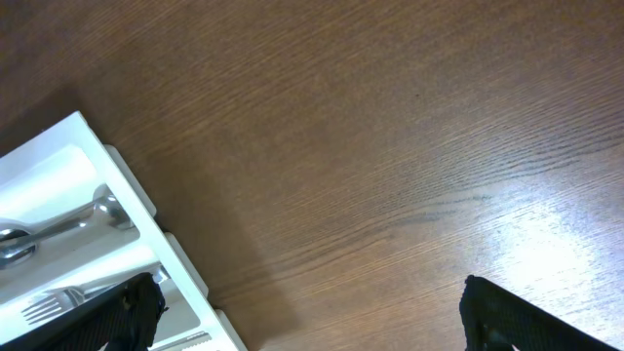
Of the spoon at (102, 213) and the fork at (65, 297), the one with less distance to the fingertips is the spoon.
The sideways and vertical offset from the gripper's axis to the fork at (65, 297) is 29.8 cm to the left and 22.4 cm down.
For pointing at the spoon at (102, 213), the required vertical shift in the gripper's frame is down.
